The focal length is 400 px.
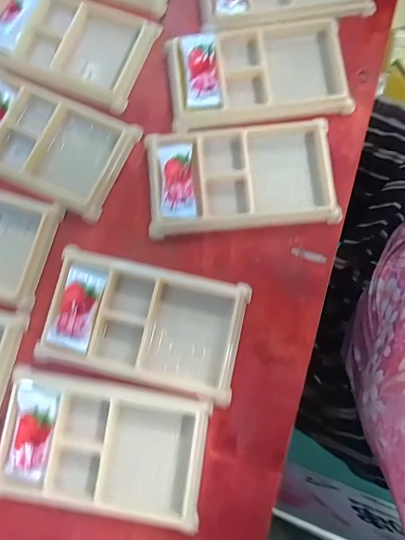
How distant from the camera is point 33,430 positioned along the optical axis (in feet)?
0.912

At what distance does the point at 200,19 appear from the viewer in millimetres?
313

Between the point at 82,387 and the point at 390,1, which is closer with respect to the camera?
the point at 82,387

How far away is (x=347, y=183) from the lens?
0.299 m

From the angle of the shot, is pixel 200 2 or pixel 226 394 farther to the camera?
pixel 200 2

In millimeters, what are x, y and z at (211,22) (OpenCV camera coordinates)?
(7, -201, 310)

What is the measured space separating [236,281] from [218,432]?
0.333ft

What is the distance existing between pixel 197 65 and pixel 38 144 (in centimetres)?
13.6

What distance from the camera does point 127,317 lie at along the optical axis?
11.23 inches

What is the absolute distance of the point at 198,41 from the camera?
0.302 m

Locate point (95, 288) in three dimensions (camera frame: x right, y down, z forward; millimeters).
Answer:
(-76, 13, 287)

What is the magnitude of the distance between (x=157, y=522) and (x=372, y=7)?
40.6 centimetres

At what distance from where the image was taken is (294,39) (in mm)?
306

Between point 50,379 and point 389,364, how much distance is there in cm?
23.9

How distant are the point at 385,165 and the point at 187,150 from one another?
0.299 metres

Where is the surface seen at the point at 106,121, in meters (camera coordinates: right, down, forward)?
(-0.075, -0.117, 0.307)

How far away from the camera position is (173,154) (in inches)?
11.53

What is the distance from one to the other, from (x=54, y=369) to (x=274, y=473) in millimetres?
163

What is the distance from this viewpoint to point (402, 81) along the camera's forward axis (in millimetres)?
802

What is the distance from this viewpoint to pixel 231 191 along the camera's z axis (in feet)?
0.986

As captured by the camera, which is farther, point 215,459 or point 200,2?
point 200,2
